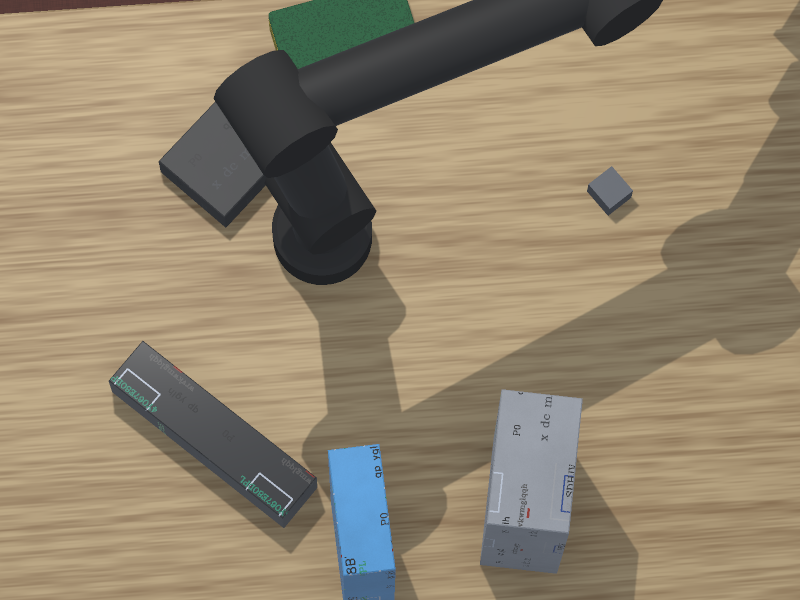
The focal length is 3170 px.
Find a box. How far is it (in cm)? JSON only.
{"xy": [214, 167], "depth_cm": 245.3}
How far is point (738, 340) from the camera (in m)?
2.449
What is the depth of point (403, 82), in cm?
213.3
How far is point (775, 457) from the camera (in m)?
2.425
